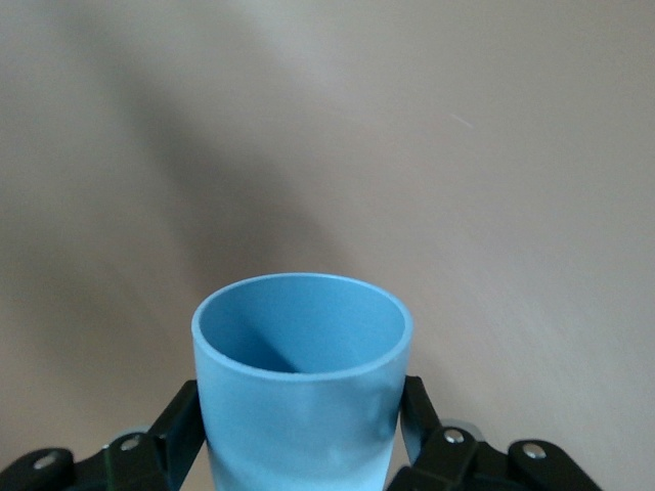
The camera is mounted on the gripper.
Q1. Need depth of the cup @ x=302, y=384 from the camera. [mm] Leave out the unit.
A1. 110

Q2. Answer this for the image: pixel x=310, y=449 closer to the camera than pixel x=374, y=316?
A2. yes

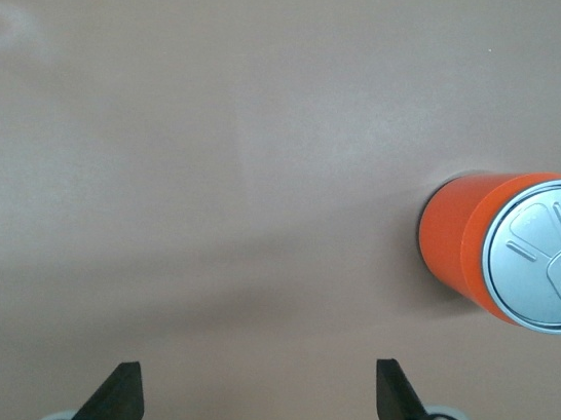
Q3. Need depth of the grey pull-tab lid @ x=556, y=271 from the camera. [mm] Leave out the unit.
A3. 418

